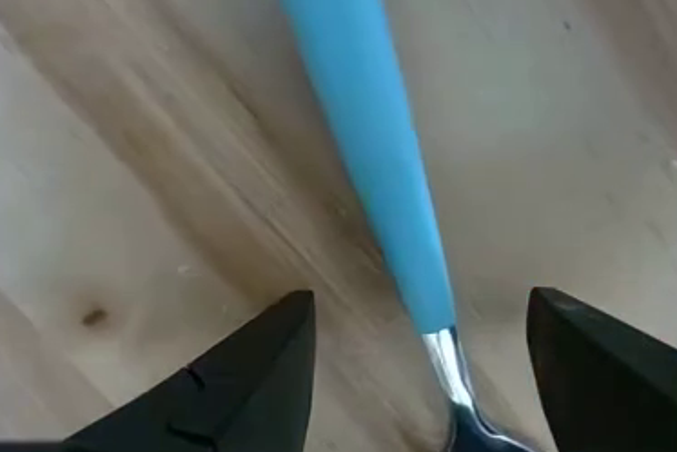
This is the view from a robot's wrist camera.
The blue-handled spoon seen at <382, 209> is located 2.5 cm from the end effector's fingertips.
